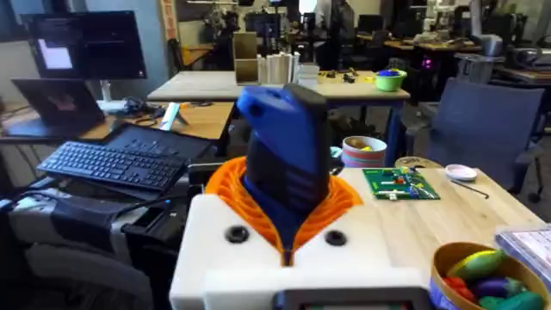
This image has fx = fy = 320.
camera proximity pixel (x=78, y=207) vs pixel (x=161, y=21): pixel (x=78, y=207)
lens-to-pixel (x=522, y=33) distance: 3.41 m
further back: pixel (x=217, y=122) or pixel (x=492, y=198): pixel (x=217, y=122)
Euclidean pixel (x=484, y=219)–pixel (x=161, y=21): 2.77 m
depth to pixel (x=318, y=83): 2.15 m
pixel (x=522, y=33) ↔ pixel (x=217, y=122) distance: 3.72 m
measured distance pixel (x=318, y=83) to pixel (x=492, y=198): 1.52 m
pixel (x=484, y=219) depth: 0.69 m
